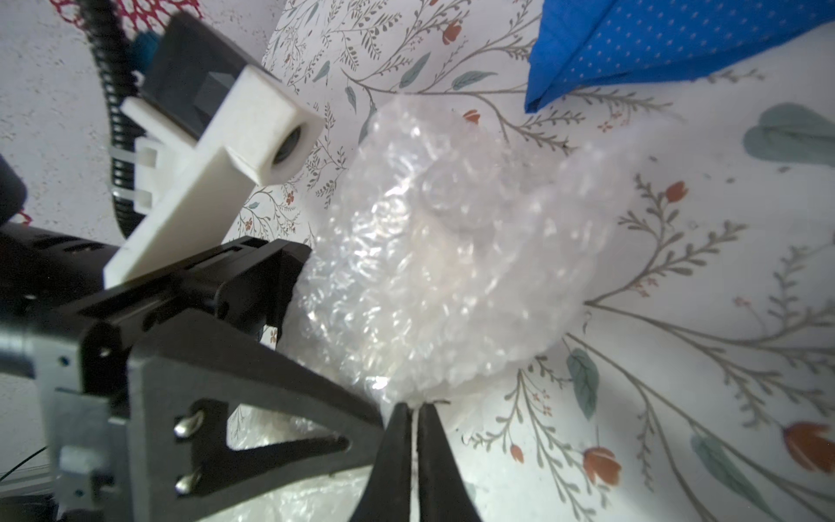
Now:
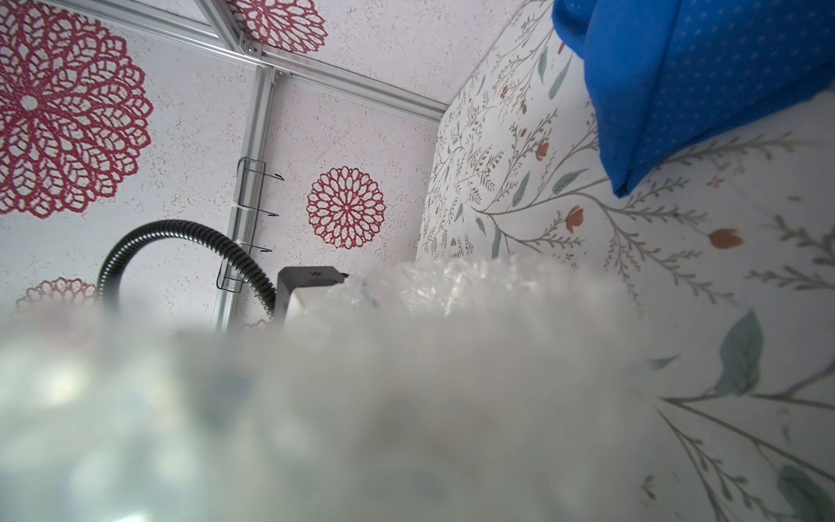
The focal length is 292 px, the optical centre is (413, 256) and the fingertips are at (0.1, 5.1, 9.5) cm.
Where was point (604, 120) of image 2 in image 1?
[555, 14]
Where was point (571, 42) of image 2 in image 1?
out of view
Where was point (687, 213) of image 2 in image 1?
[574, 148]
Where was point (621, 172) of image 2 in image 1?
[544, 84]
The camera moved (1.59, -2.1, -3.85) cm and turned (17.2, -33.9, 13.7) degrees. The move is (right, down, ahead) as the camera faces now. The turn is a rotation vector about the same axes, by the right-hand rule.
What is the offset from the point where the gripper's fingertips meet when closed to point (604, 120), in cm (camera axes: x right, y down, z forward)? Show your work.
Same point in image 1: (555, 14)
Lens distortion: small
Corrected for the turn = (555, 14) rotated by (-17.2, 33.9, -13.7) degrees = (716, 5)
Disparity in y = 5 − 120 = -115 px
Pixels from centre = 5 − 256 = -251 px
Depth = (focal length × move down − pixels from centre × move ahead) ÷ disparity = (292 × (-2.1) − (-251) × (-3.85)) ÷ (-115) = (-613.2 − 966.35) ÷ (-115) = -1579.55 ÷ (-115) = 13.7 cm
Right of the camera ≈ 9.0 cm
Down from the camera ≈ -5.9 cm
From the fingertips = (right, down, depth) − fingertips = (9.0, -5.9, 13.7) − (0.1, 5.1, 9.5) = (8.9, -11.0, 4.2) cm
Is that point where the fingertips would close? no
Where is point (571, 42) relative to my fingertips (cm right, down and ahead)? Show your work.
Same point in image 1: out of view, so can't triangulate
Depth by eye ≈ 18.5 cm
Right of the camera ≈ 10.0 cm
Down from the camera ≈ -12.6 cm
From the fingertips = (right, down, depth) − fingertips = (10.0, -12.6, 18.5) − (0.1, 5.1, 9.5) = (9.9, -17.7, 9.0) cm
Is that point where the fingertips would close? no
